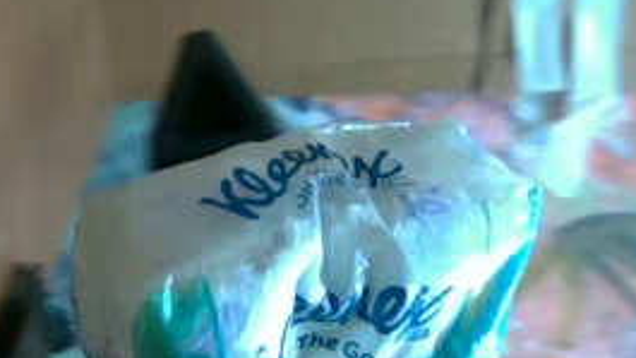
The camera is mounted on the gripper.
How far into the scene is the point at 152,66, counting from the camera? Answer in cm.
94cm
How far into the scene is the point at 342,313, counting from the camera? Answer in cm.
9cm
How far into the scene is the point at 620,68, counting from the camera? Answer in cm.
98cm
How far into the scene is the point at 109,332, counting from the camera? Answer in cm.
8cm
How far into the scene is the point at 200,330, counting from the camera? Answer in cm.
8cm
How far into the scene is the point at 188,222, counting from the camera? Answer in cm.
9cm
